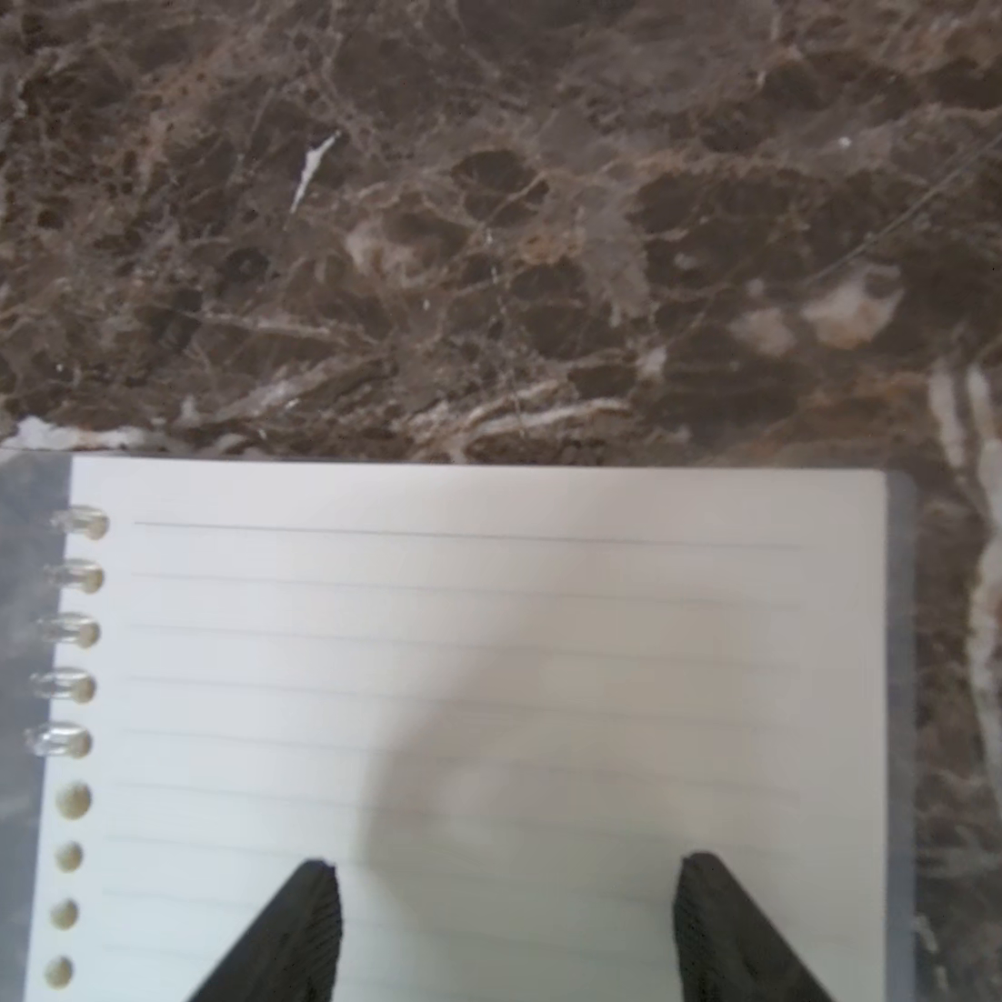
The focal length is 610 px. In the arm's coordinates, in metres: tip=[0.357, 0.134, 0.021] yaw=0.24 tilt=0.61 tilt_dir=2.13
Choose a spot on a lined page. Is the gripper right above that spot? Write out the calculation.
Lined page: pixel (487, 684)
Where the gripper would land: (522, 861)
Error right in the picture ≈ -0.006 m
Error up in the picture ≈ 0.028 m
Picture right, in the arm's axes = (cos(yaw), sin(yaw)) = (cos(0.24), sin(0.24)) = (0.971, 0.238)
Picture up, in the arm's axes = (-sin(yaw), cos(yaw)) = (-0.238, 0.971)
Move = error right * picture right + error up * picture up = -0.006 * (0.971, 0.238) + 0.028 * (-0.238, 0.971) = (-0.012, 0.026) m
Goal = tip + move = (0.357, 0.134) + (-0.012, 0.026) = (0.345, 0.160) m
Distance to move = sqrt((-0.012)^2 + 0.026^2) = 0.029 m
Lined up (within 0.02 m)? 0.029 >= 0.02, so no
